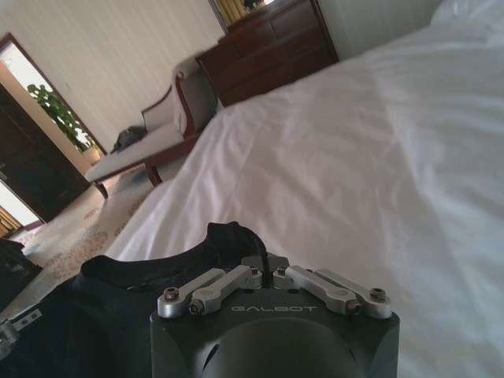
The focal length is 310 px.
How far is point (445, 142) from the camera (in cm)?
52.6
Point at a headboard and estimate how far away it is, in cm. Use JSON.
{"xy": [280, 43], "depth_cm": 264.5}
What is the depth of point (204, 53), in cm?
282.9
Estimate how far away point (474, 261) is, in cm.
35.3
